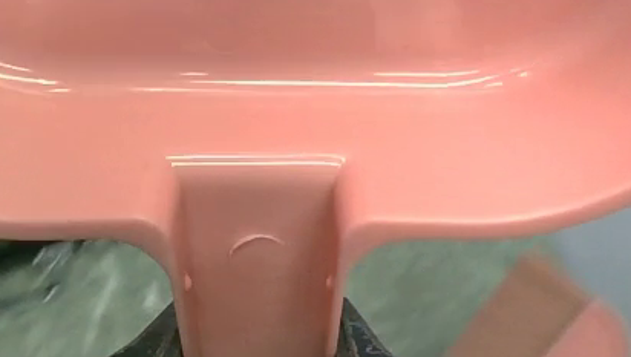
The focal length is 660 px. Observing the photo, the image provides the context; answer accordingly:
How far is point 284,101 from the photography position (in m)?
0.115

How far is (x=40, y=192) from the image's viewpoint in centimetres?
9.5

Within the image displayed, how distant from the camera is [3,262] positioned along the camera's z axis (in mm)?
524

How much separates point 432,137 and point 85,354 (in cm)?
50.8

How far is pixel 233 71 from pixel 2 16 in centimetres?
3.8

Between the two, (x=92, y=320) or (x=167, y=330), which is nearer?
(x=167, y=330)

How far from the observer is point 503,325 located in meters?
0.527

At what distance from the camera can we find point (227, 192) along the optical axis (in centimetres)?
10.4

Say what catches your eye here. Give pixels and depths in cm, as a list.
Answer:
- pan (294,9): 11.3 cm

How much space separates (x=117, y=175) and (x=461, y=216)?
0.052 meters

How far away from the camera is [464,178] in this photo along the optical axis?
0.334 ft

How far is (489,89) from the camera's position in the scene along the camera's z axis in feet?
0.381

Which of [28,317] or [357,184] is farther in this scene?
[28,317]

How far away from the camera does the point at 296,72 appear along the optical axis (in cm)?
11.8

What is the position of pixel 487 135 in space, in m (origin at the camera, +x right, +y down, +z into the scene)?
(0.028, -0.007, 0.109)

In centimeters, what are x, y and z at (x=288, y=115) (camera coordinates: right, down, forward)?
(-0.5, -1.0, 11.2)

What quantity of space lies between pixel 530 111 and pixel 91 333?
52.0cm
